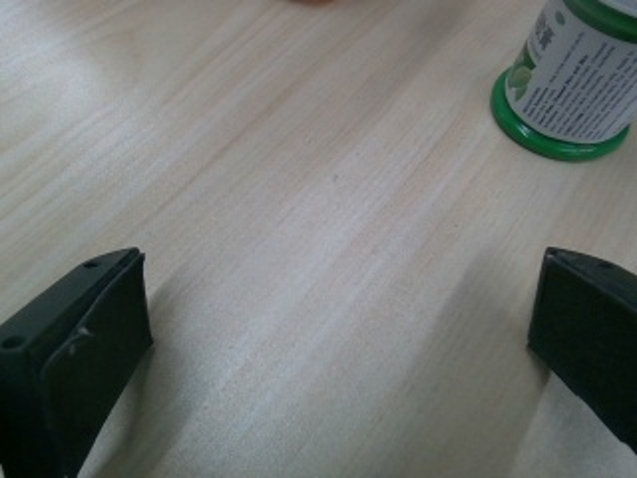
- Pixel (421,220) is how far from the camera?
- Approx. 116 mm
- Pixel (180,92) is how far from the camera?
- Approx. 133 mm
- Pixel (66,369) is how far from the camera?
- Approx. 57 mm
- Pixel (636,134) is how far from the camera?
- Approx. 134 mm
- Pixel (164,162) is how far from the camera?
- Approx. 120 mm
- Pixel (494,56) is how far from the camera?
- Approx. 147 mm
